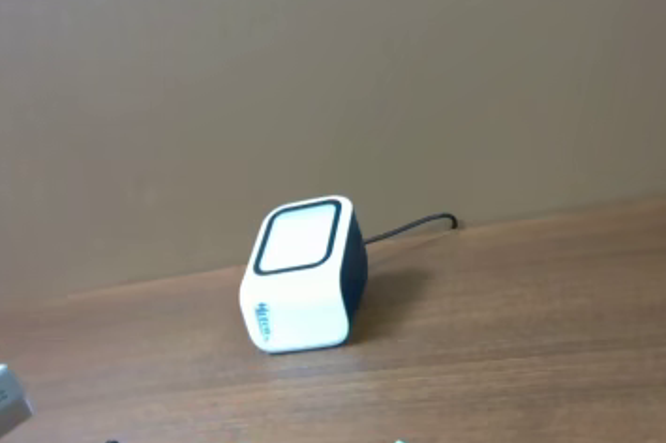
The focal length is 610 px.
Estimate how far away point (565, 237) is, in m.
0.564
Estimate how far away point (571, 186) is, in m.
0.601
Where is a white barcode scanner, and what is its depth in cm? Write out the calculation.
Location: (308, 263)
Edges: (243, 283), (366, 266)
Apparent span = √((366 - 243)² + (283 - 266)²) = 124 px
Real span ≈ 10.3 cm
Depth = focal length · real span / apparent span = 610 · 10.3 / 124 = 50.7 cm
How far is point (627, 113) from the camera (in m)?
0.559
